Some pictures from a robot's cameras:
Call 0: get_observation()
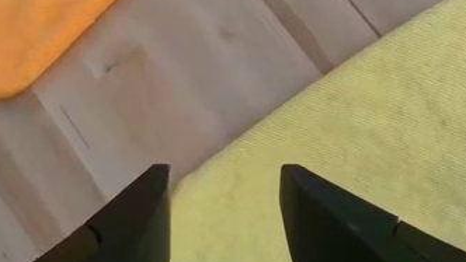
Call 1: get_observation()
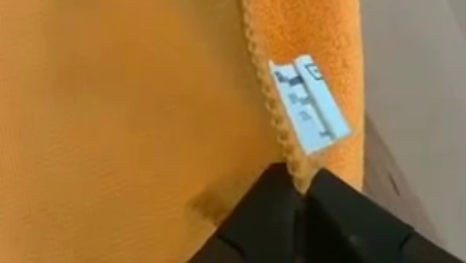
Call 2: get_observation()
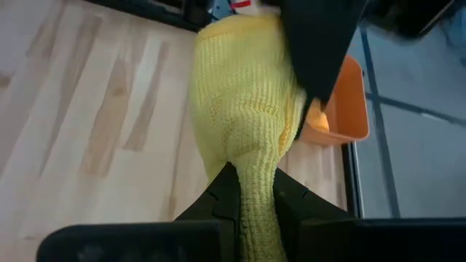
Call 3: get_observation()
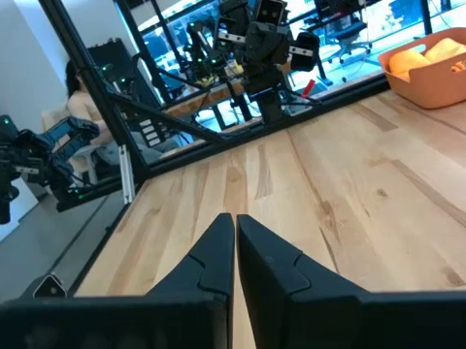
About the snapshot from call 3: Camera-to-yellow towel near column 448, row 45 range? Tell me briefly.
Depth: 61.9 centimetres.
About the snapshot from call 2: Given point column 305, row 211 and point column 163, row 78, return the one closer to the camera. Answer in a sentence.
Point column 305, row 211 is closest.
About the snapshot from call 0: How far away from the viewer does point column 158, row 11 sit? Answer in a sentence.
It's 32.6 centimetres away.
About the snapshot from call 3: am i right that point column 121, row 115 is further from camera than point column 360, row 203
yes
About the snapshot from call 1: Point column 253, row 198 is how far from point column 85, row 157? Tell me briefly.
Around 10.9 centimetres, point to point.
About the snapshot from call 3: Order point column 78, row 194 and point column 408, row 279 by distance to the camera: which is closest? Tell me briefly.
point column 408, row 279
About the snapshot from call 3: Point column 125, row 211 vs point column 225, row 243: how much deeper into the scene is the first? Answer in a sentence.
Point column 125, row 211 is farther by 59.1 centimetres.
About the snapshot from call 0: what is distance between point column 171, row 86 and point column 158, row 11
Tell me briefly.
5.5 centimetres
